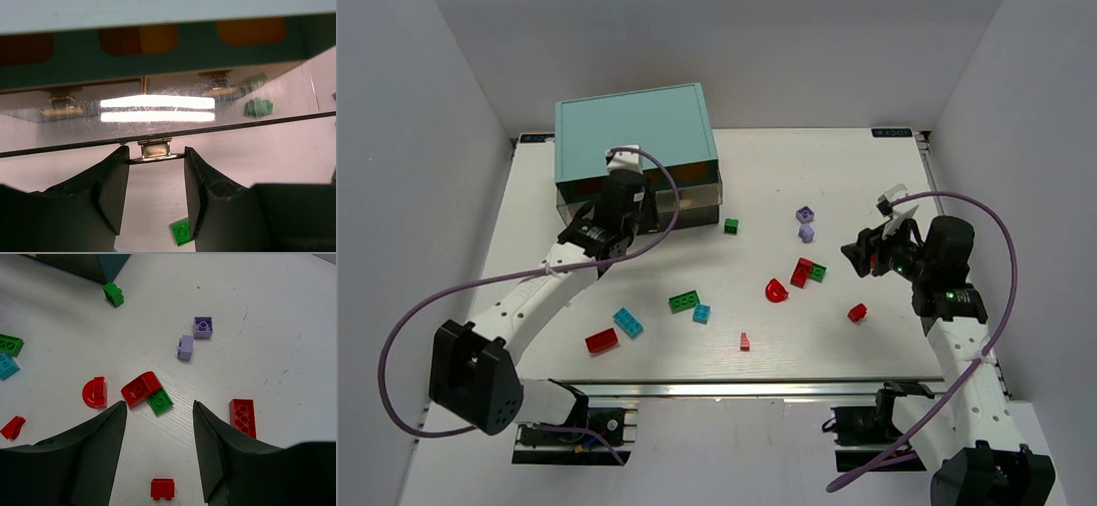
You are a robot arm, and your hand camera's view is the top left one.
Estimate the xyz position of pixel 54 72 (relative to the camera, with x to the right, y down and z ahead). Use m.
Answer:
(-0.092, -0.047, 0.172)

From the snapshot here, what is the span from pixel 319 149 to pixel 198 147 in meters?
0.221

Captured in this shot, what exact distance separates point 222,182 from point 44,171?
30.7cm

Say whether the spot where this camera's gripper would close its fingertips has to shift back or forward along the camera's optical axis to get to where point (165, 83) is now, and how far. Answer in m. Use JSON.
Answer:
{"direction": "forward", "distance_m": 0.060}

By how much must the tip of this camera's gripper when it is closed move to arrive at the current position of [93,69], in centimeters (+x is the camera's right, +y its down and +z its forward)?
(-5.6, -6.7, 2.7)

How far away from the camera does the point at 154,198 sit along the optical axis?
0.321 m

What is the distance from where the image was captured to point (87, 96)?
0.691ft

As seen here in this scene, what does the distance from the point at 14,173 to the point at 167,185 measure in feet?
0.754

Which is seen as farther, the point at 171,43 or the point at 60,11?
the point at 171,43

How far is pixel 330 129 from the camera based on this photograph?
0.370m

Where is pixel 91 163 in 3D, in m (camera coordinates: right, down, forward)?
(-0.112, 0.055, 0.317)

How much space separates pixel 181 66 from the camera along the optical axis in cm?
18.6

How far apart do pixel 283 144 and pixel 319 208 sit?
374 millimetres

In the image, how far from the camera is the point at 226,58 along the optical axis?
0.626 feet

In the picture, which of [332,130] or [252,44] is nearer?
[252,44]

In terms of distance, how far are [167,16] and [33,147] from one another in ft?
0.977

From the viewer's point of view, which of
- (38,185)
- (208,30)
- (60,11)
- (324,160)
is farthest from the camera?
(324,160)

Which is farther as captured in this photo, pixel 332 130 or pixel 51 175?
pixel 332 130

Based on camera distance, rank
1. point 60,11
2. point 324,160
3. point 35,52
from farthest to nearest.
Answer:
1. point 324,160
2. point 35,52
3. point 60,11

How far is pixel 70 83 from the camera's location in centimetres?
17.4

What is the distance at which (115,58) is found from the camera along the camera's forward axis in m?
0.179

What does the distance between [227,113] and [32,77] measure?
0.932 feet

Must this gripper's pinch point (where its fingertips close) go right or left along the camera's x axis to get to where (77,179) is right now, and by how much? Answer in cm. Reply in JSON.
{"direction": "left", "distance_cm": 3.1}

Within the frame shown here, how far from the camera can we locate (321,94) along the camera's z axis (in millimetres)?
377

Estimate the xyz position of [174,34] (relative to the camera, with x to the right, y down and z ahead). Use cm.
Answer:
(1.0, -8.5, 18.7)

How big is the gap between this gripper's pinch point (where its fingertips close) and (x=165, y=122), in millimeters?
190

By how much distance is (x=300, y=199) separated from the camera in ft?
0.106
